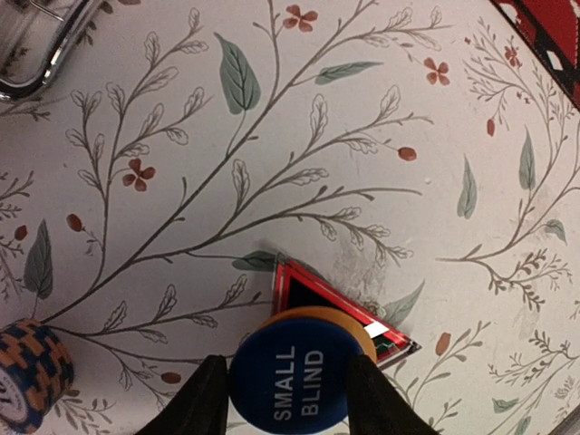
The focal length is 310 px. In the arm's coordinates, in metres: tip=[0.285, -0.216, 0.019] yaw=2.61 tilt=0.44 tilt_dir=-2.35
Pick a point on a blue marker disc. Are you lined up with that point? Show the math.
Blue marker disc: at (288, 369)
Spot straight below the gripper: (287, 369)
Error right in the image ≈ 0.000 m
Error up in the image ≈ 0.002 m
Image right, in the arm's axes = (cos(yaw), sin(yaw)) = (cos(2.61), sin(2.61)) = (-0.862, 0.507)
Image up, in the arm's axes = (-sin(yaw), cos(yaw)) = (-0.507, -0.862)
Move = error right × image right + error up × image up = 0.000 × (-0.862, 0.507) + 0.002 × (-0.507, -0.862) = (-0.001, -0.002) m
Target = tip + move = (0.285, -0.216) + (-0.001, -0.002) = (0.284, -0.218) m
Distance to move = √((-0.001)² + (-0.002)²) = 0.002 m
Lined up (within 0.02 m)? 0.002 < 0.02, so yes
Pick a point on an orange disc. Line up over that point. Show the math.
Orange disc: at (335, 316)
Spot straight below the gripper: (287, 369)
Error right in the image ≈ 0.016 m
Error up in the image ≈ 0.018 m
Image right, in the arm's axes = (cos(yaw), sin(yaw)) = (cos(2.61), sin(2.61)) = (-0.862, 0.507)
Image up, in the arm's axes = (-sin(yaw), cos(yaw)) = (-0.507, -0.862)
Move = error right × image right + error up × image up = 0.016 × (-0.862, 0.507) + 0.018 × (-0.507, -0.862) = (-0.023, -0.007) m
Target = tip + move = (0.285, -0.216) + (-0.023, -0.007) = (0.262, -0.223) m
Distance to move = √((-0.023)² + (-0.007)²) = 0.024 m
Lined up before the move (within 0.02 m)? 0.024 ≥ 0.02, so no
